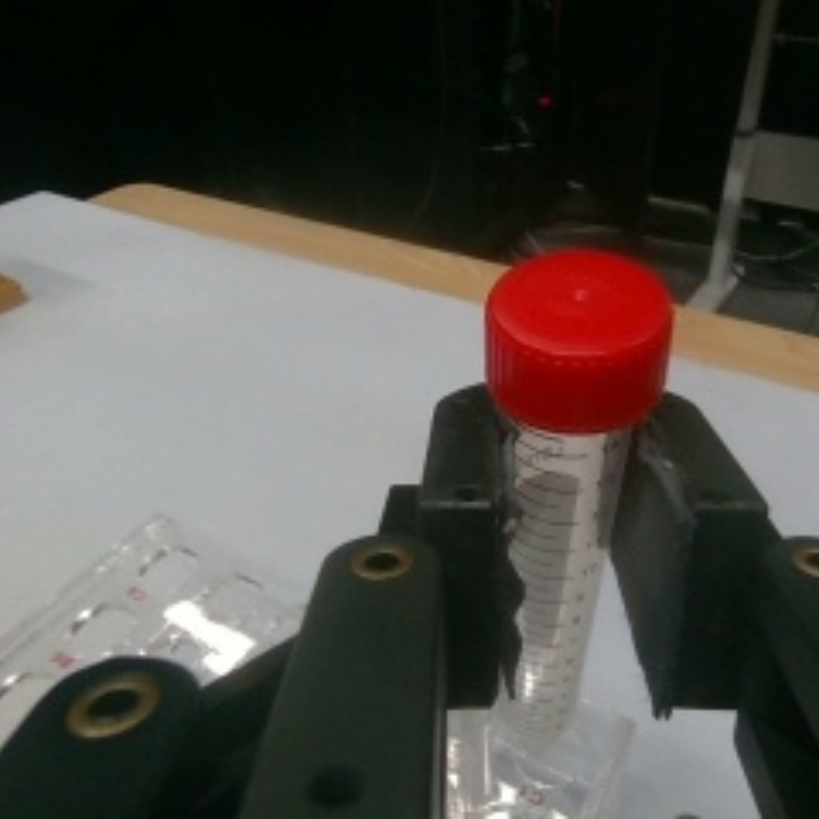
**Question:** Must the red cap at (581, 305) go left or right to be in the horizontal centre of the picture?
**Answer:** left

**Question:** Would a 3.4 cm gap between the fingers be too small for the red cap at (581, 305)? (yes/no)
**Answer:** no

